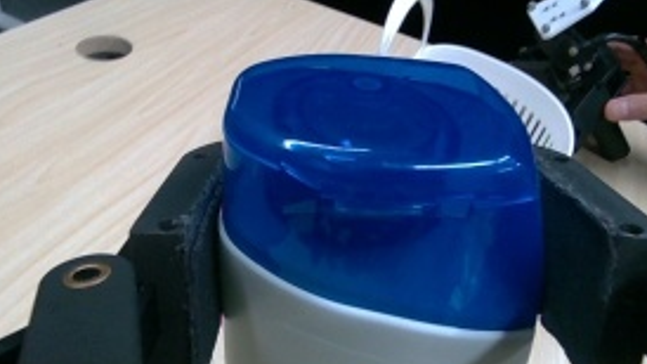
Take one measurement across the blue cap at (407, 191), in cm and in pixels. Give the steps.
Real span: about 4.7 cm
Opposite edges: (227, 178), (538, 201)
Span in the image = sqrt((538 - 227)^2 + (201 - 178)^2) = 312 px
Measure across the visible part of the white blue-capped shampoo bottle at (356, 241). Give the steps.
Real span: about 4.9 cm
Opposite edges: (223, 241), (541, 241)
Span in the image = 541 - 223 = 318 px
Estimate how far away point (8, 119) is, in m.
0.381
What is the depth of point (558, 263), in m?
0.084
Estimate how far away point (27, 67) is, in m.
0.436
